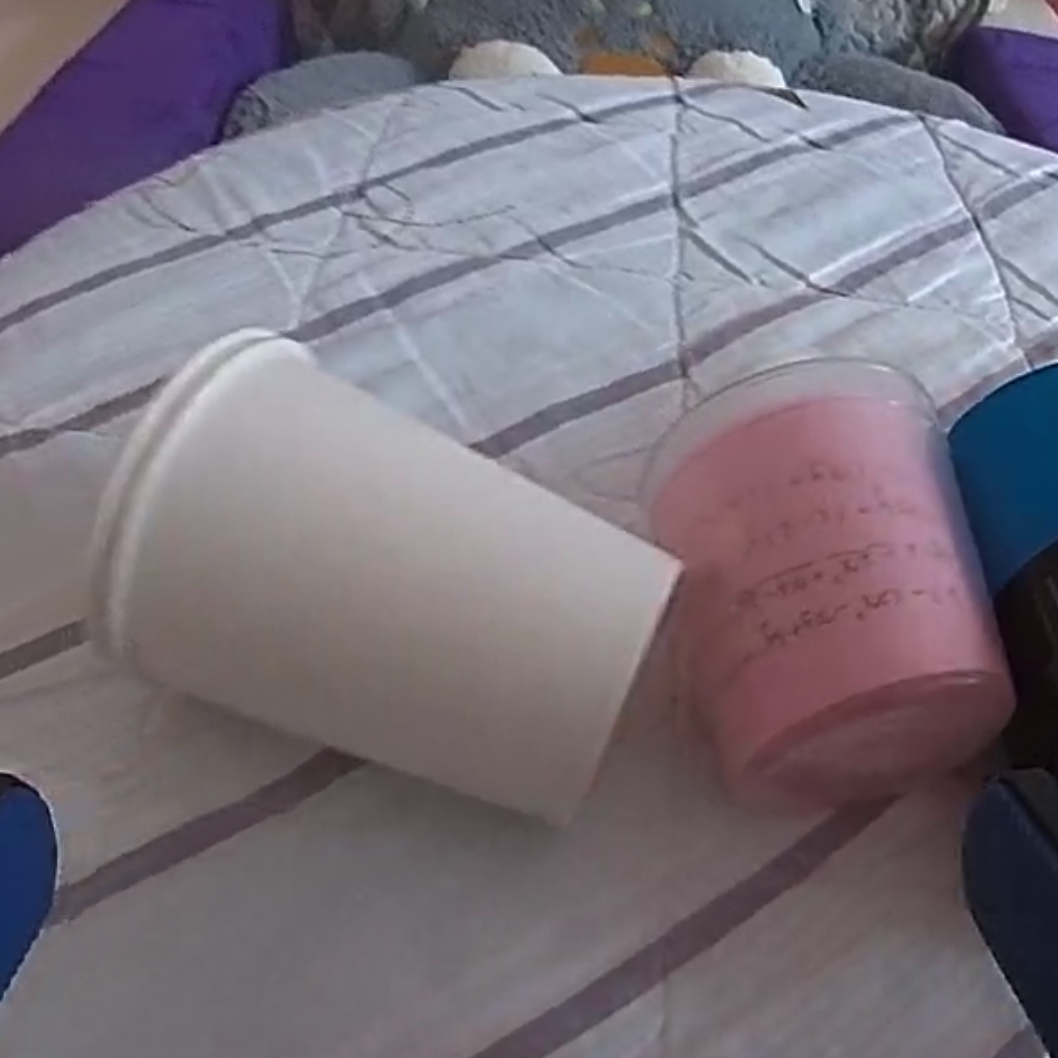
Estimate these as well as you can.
Operator: What gripper opening do I need for the white paper cup at (302, 556)?
A. 0.11 metres B. 0.06 metres
Robot: B. 0.06 metres
Operator: What's the distance from my viewpoint to the pink cup at (848, 671)?
A. 0.09 metres B. 0.18 metres C. 0.35 metres
Robot: B. 0.18 metres
Operator: Sanity check: how long is the white paper cup at (302, 556) really?
A. 0.15 metres B. 0.09 metres
Robot: B. 0.09 metres
